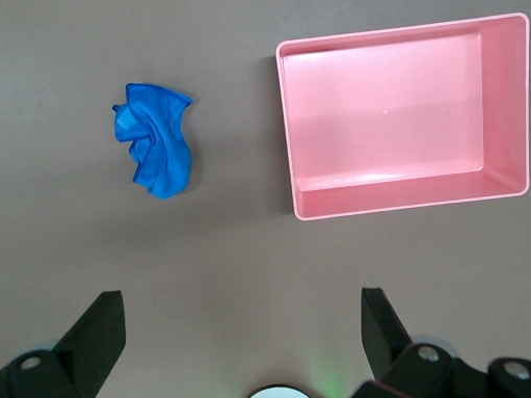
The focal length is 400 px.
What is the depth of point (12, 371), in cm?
10.1
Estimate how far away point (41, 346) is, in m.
0.699
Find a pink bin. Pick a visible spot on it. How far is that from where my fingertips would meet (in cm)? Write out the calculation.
Where the fingertips would meet: at (243, 296), depth ≈ 16.4 cm
Pink bin: at (406, 116), depth ≈ 61.9 cm
Ahead = object depth - fingertip depth = 61.9 - 16.4 = 45.5 cm
Right of the fingertips ≈ 22.2 cm
Down from the fingertips ≈ -11.1 cm
Straight-line distance = sqrt(ahead^2 + right^2 + down^2) = sqrt(45.5^2 + 22.2^2 + (-11.1)^2) = 51.8 cm
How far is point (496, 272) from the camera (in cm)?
66.8
